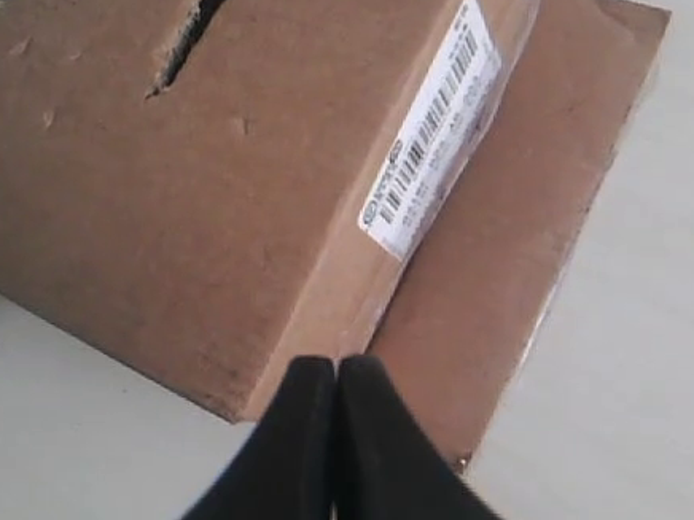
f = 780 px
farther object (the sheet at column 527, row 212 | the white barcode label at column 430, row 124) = sheet
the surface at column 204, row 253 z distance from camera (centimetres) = 21
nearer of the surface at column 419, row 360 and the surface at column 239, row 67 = surface at column 239, row 67
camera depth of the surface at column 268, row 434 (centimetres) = 9
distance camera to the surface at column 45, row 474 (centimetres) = 33
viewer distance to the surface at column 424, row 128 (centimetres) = 24
